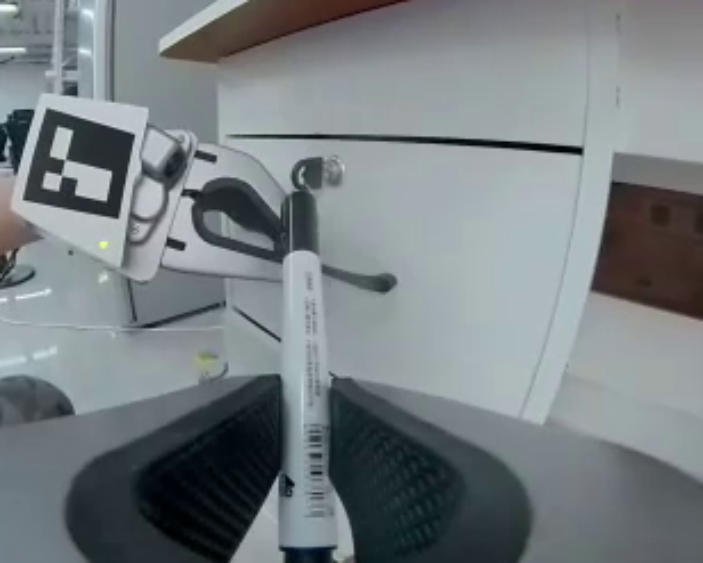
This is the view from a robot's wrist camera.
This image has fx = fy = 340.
**how far past the point at column 135, row 117 is the point at column 60, row 270, depth-wise**
124.7 cm

**At which pixel can you see a black cap, and how far away, in centimetres?**
column 302, row 226, 14.8 cm

**How far off is the point at column 53, row 105 from whoever took this picture?**
12.6 cm

